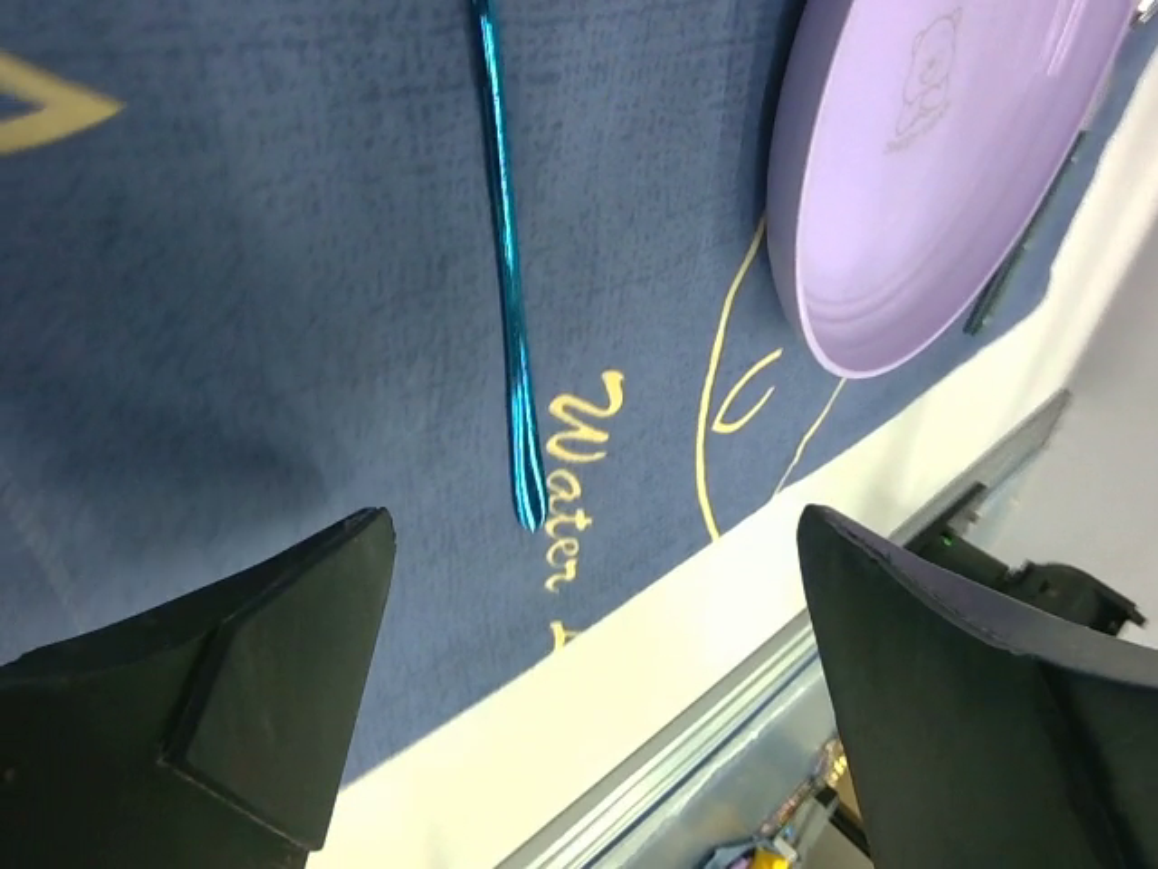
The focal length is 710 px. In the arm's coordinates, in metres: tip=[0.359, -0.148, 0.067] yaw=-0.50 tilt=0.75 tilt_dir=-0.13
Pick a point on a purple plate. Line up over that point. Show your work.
Purple plate: pixel (930, 116)
Spot straight below the gripper: (474, 431)
Offset right in the picture ≈ 0.195 m
Offset up in the picture ≈ 0.048 m
Picture right, in the arm's axes = (cos(yaw), sin(yaw)) = (cos(-0.50), sin(-0.50)) = (0.878, -0.479)
Picture up, in the arm's axes = (-sin(yaw), cos(yaw)) = (0.479, 0.878)
Move = offset right * picture right + offset up * picture up = 0.195 * (0.878, -0.479) + 0.048 * (0.479, 0.878) = (0.194, -0.051) m
Goal = tip + move = (0.359, -0.148) + (0.194, -0.051) = (0.553, -0.199) m
Distance to move = sqrt(0.194^2 + (-0.051)^2) = 0.201 m
Lined up already (within 0.02 m)? 0.201 >= 0.02, so no
